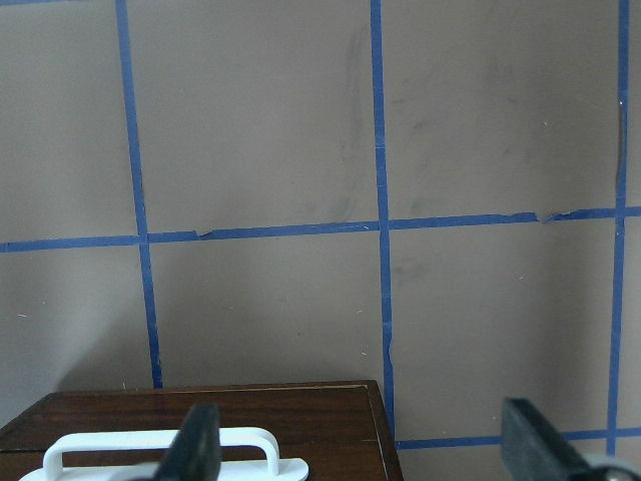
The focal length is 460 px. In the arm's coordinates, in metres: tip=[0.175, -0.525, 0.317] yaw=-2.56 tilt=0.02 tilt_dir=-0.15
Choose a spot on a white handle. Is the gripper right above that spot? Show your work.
White handle: pixel (232, 436)
Where the gripper would land: (340, 273)
Error right in the image ≈ -0.078 m
Error up in the image ≈ -0.088 m
Image right, in the arm's axes = (cos(yaw), sin(yaw)) = (cos(-2.56), sin(-2.56)) = (-0.836, -0.549)
Image up, in the arm's axes = (-sin(yaw), cos(yaw)) = (0.549, -0.836)
Move = error right · image right + error up · image up = -0.078 · (-0.836, -0.549) + (-0.088) · (0.549, -0.836) = (0.017, 0.116) m
New position = tip + move = (0.175, -0.525) + (0.017, 0.116) = (0.192, -0.409) m
Distance to move = √(0.017² + 0.116²) = 0.117 m
Lined up (within 0.02 m)? 0.117 ≥ 0.02, so no
